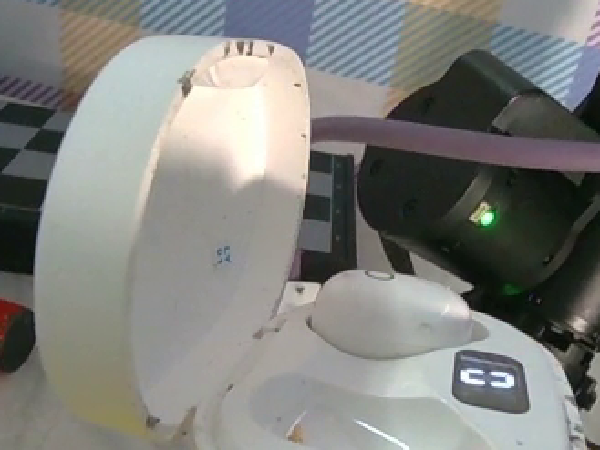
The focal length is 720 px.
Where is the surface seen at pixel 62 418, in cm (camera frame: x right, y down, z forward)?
(-12.8, 10.6, 40.7)

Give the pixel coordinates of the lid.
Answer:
(170, 243)

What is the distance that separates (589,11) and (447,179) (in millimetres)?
518

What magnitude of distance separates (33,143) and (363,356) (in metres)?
0.557

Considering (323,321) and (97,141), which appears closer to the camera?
(97,141)

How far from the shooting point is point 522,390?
2.87 inches

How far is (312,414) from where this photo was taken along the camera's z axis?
0.222 ft

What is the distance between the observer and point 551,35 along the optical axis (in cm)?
66.2

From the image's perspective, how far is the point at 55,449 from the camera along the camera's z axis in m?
0.390

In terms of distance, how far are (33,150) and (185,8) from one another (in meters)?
0.250

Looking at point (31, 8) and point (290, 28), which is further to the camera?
point (31, 8)

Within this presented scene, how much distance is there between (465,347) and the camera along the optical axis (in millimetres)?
81

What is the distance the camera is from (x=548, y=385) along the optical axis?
0.245 feet

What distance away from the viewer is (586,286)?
25.5cm

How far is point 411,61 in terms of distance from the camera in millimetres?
707

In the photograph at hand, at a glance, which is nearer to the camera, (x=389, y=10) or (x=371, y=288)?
(x=371, y=288)

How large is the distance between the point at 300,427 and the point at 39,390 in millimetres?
392

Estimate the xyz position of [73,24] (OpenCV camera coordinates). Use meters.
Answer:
(-0.234, -0.210, 0.781)
